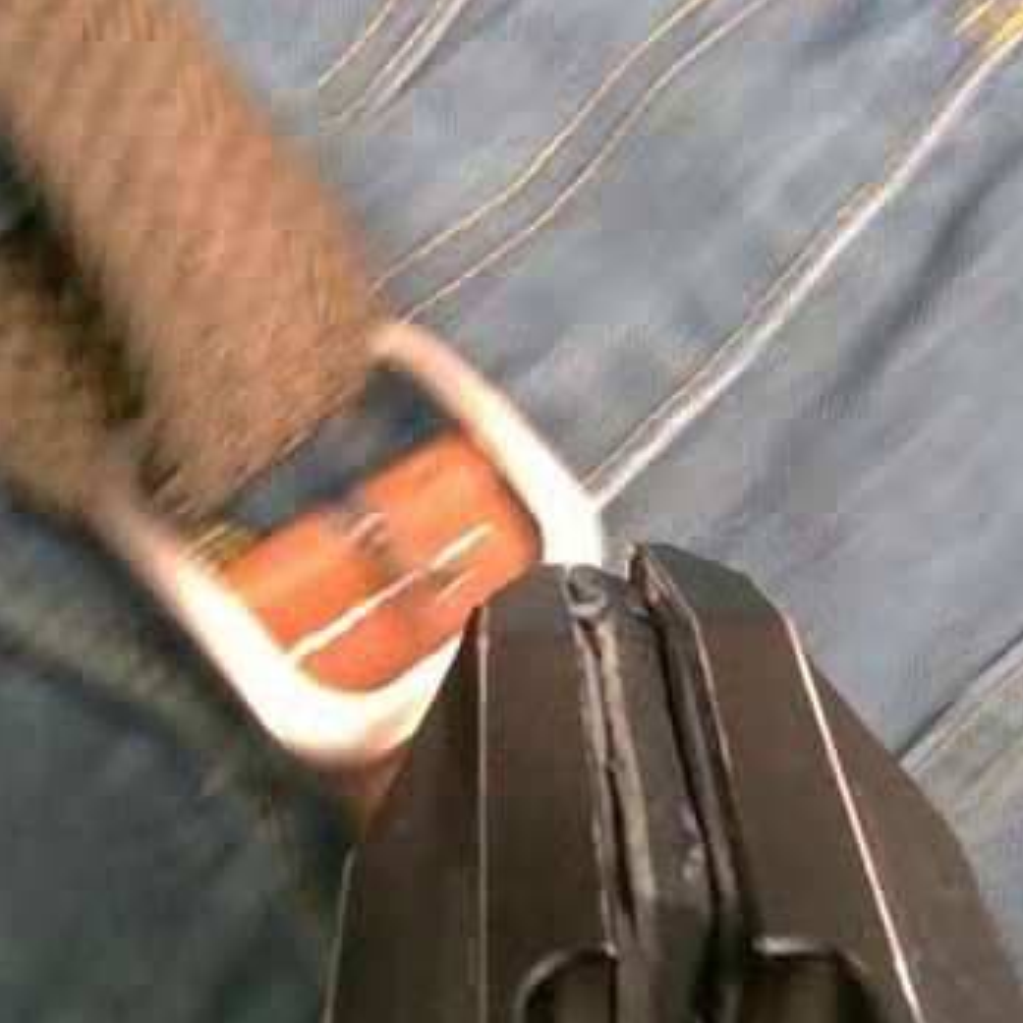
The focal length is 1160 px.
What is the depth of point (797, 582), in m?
0.150
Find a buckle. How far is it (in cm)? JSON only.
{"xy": [334, 620], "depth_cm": 12.1}
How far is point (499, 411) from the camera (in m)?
0.135
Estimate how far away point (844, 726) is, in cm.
7.0
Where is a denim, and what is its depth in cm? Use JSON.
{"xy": [977, 243], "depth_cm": 17.2}
